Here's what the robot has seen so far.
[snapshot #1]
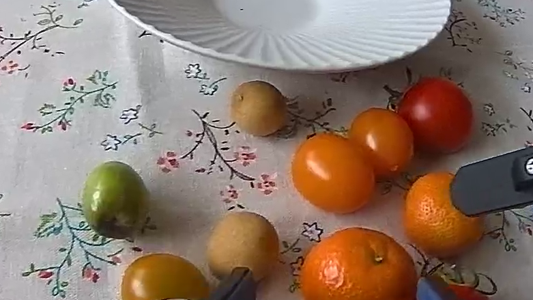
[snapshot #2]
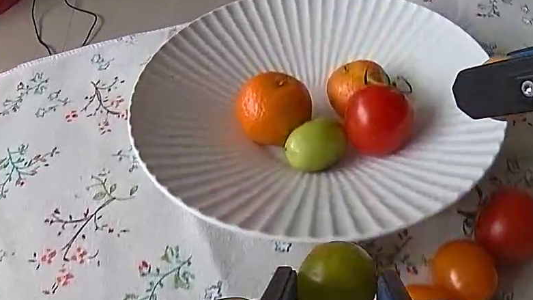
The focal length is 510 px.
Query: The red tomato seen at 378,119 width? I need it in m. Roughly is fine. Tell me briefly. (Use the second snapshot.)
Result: The red tomato seen at 378,119 is roughly 0.04 meters across.
